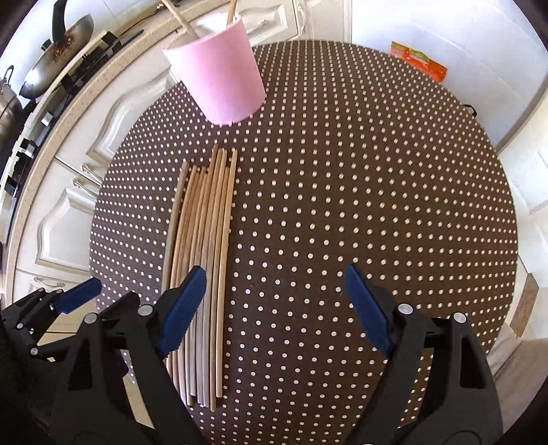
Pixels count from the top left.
Which sits in front relative to the camera, the spot at pixel (319, 389) or the round worktop at (343, 171)? -> the spot at pixel (319, 389)
Which sits in front relative to the camera, the upright pink cup at (219, 79) or the spot at pixel (158, 214)? -> the upright pink cup at (219, 79)
Which sits in front relative to the camera, the spot at pixel (359, 87) or the spot at pixel (264, 264)? -> the spot at pixel (264, 264)
Looking at this photo, what's the depth of the spot at pixel (242, 87)? -> 16.8 cm
How far does the spot at pixel (279, 204) lie from the point of view of this shot? -> 16.9 cm
In three-dimensional space, how far apart are the upright pink cup at (219, 79) and the round worktop at (343, 171)? -> 13.4 cm
